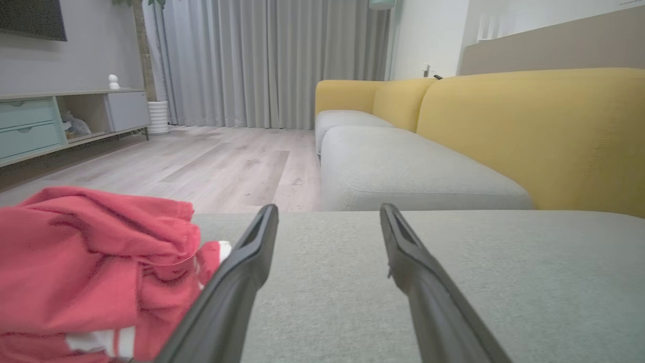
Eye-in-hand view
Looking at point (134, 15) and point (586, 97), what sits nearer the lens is point (586, 97).
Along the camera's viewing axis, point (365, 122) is 1.84 meters out.
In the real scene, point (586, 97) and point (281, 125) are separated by 3.38 meters, point to point.
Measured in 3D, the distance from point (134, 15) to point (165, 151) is 1.74 meters.
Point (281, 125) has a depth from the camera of 3.70 meters.
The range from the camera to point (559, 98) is 0.68 meters.
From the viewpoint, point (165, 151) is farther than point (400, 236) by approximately 2.17 meters.
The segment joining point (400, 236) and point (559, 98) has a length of 0.91 meters.
